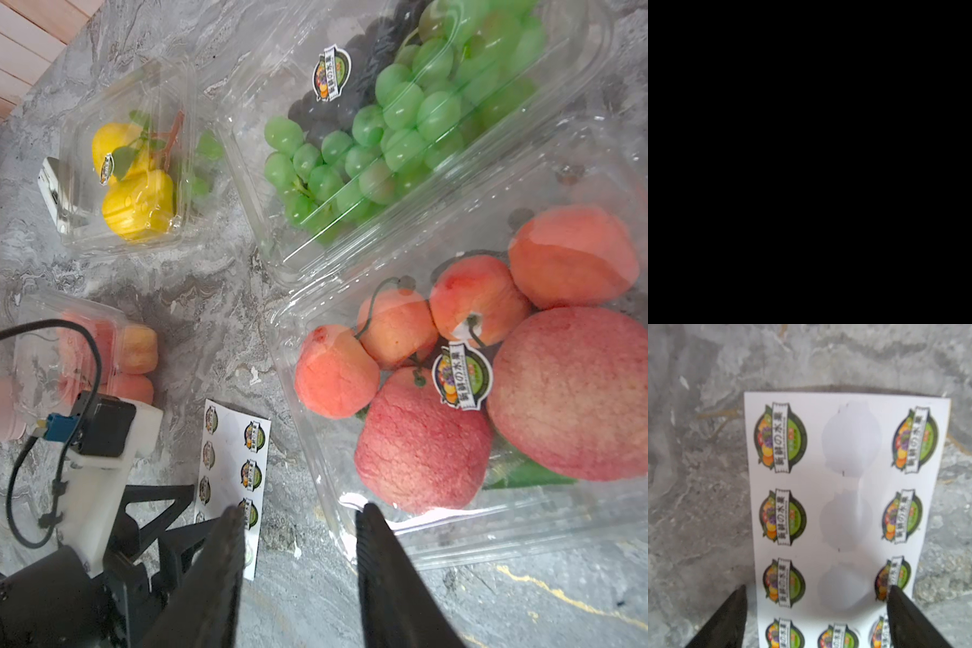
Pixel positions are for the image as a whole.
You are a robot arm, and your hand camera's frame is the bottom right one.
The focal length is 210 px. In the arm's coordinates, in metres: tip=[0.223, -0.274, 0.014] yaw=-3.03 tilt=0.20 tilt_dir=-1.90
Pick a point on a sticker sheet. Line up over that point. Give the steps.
Sticker sheet: pixel (845, 495)
Going straight down, the gripper lands at: (815, 592)
Error right in the picture ≈ 0.012 m
Error up in the picture ≈ 0.045 m
Picture right, in the arm's axes = (cos(yaw), sin(yaw)) = (cos(-3.03), sin(-3.03)) = (-0.994, -0.111)
Picture up, in the arm's axes = (-sin(yaw), cos(yaw)) = (0.111, -0.994)
Move = error right · picture right + error up · picture up = 0.012 · (-0.994, -0.111) + 0.045 · (0.111, -0.994) = (-0.007, -0.046) m
New position = tip + move = (0.223, -0.274) + (-0.007, -0.046) = (0.216, -0.320) m
Distance to move = √((-0.007)² + (-0.046)²) = 0.047 m
Lined up before the move (within 0.02 m)? 0.047 ≥ 0.02, so no
